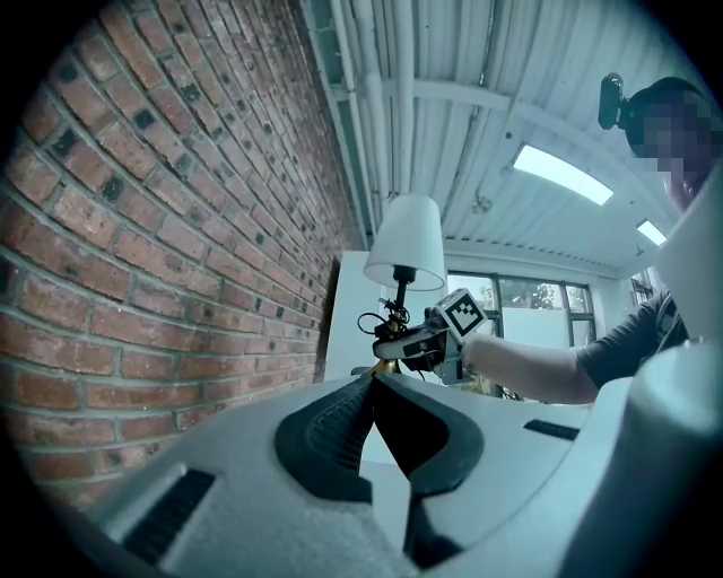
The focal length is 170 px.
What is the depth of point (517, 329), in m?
2.163
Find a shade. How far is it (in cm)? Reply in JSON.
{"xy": [410, 234], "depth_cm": 27.5}
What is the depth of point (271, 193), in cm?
45.3
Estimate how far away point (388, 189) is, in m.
1.218
